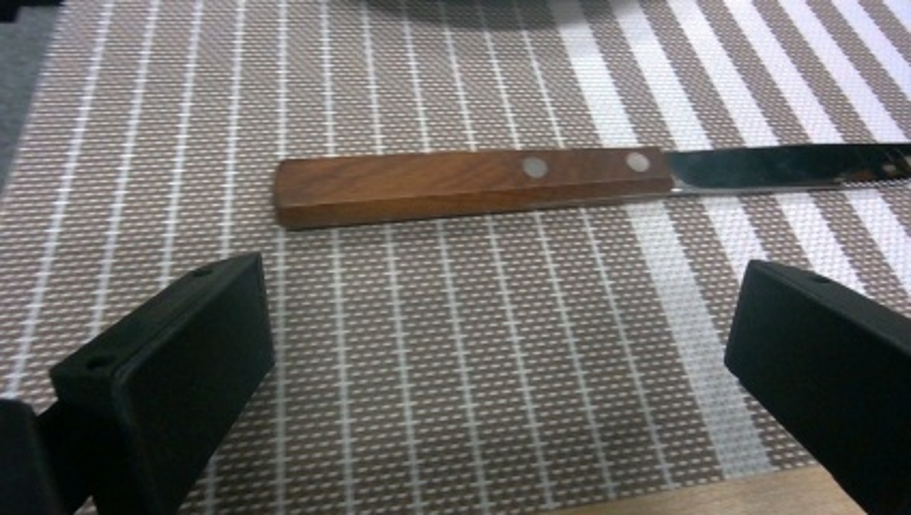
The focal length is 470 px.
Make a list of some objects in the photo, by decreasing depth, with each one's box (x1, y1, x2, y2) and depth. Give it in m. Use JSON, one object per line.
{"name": "wooden handled knife", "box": [275, 144, 911, 230], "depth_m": 0.107}
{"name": "striped woven placemat", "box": [0, 0, 911, 513], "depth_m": 0.104}

